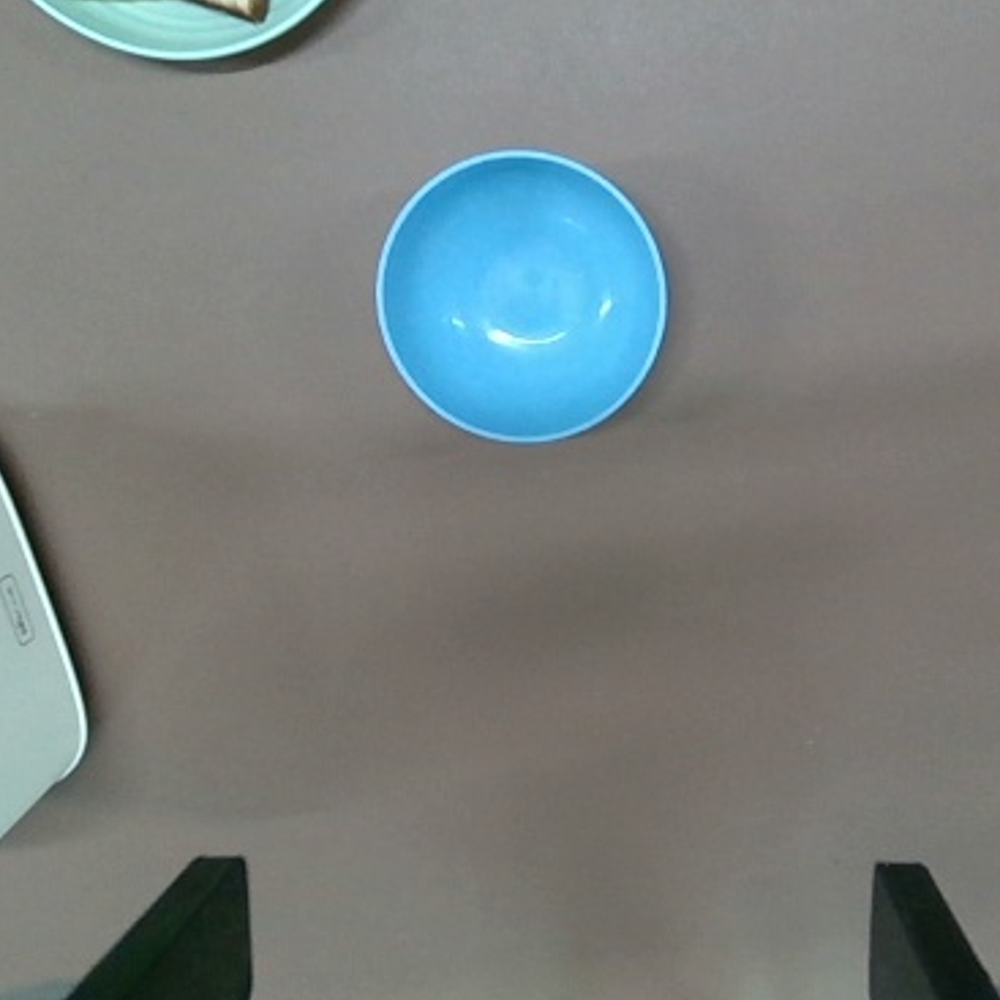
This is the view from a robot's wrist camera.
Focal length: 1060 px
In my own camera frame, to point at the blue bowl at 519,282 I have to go up.
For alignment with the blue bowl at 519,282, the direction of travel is left.
